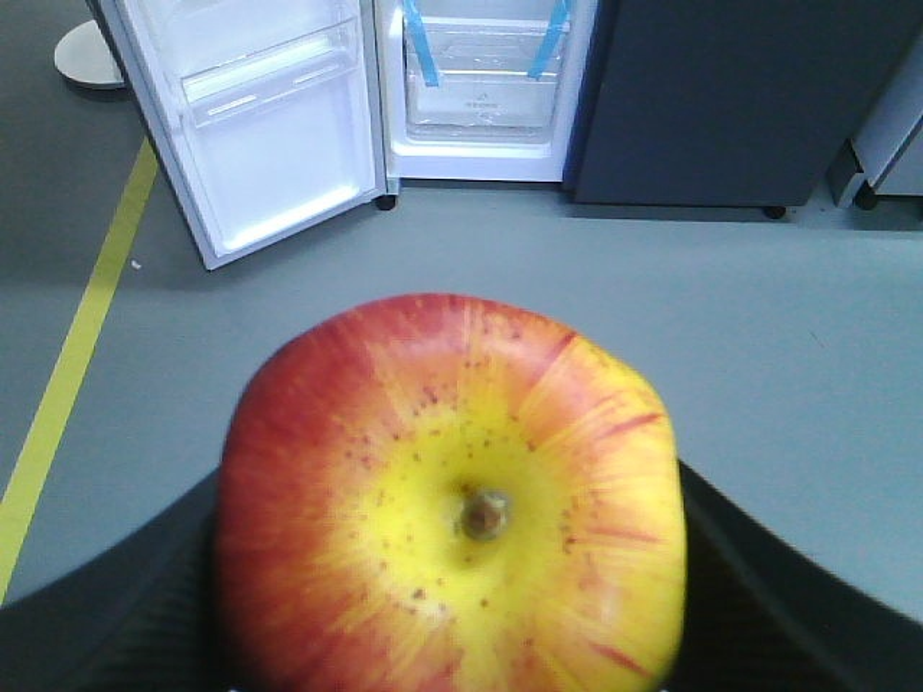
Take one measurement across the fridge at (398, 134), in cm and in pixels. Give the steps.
Real size ~ 76.3 cm
Edge pixels: (149, 134), (568, 134)
Apparent size = 568 - 149 = 419 px
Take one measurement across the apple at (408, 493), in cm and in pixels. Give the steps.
Real size ~ 6.2 cm
Edge pixels: (219, 493), (679, 493)
Apparent size = 679 - 219 = 460 px
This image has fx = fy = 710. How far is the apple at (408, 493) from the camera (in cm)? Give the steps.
Distance = focal length * real size / apparent size = 710 * 6.2 / 460 = 9.6 cm
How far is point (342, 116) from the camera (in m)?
1.23
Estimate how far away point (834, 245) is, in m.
1.45
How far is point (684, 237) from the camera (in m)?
1.45
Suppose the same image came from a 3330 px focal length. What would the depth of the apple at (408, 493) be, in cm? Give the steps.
Distance = focal length * real size / apparent size = 3330 * 6.2 / 460 = 44.9 cm
